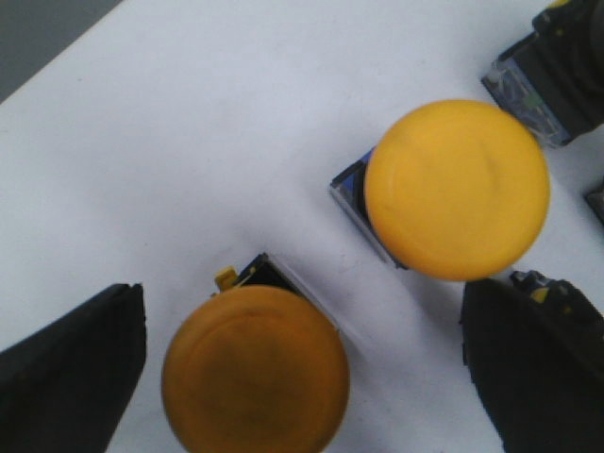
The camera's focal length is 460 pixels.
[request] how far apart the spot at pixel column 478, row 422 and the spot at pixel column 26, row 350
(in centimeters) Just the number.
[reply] 15.3
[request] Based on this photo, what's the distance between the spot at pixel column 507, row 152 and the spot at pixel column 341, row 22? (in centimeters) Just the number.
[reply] 9.9
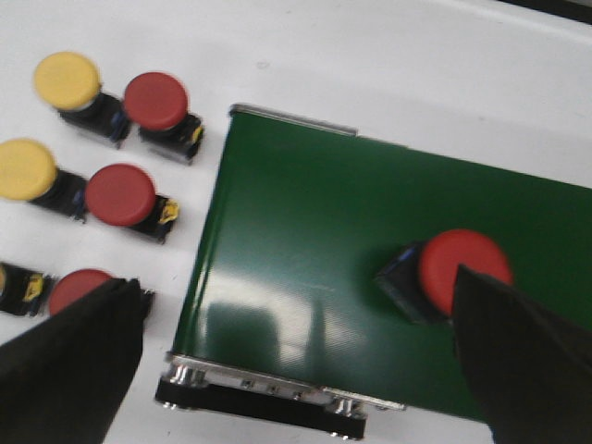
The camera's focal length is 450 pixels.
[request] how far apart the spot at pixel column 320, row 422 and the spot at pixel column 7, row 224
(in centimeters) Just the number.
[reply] 24.7
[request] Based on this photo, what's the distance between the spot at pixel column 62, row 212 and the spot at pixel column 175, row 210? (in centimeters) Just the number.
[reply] 7.1
